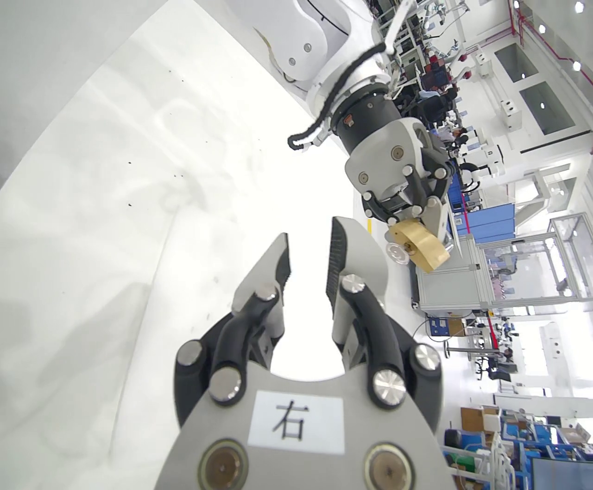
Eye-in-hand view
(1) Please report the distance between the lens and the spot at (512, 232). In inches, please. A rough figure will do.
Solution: 230 in
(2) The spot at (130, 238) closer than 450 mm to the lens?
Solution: yes
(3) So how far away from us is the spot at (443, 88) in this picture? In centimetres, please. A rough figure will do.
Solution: 397 cm
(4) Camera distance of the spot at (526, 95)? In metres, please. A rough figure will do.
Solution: 4.75 m
